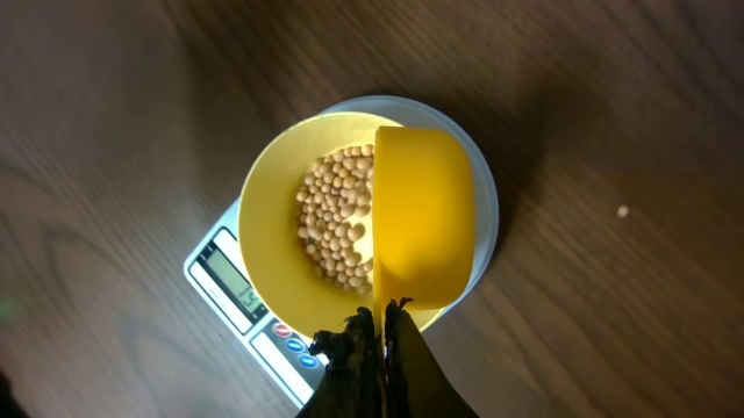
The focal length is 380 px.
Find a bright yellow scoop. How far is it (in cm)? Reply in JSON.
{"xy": [424, 195], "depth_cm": 11.5}
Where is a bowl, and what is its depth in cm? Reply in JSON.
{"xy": [310, 305], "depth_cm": 21.3}
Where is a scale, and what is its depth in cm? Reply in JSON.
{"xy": [274, 344], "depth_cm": 27.6}
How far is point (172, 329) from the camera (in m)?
0.316
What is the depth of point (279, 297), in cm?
20.7
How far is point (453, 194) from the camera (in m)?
0.117
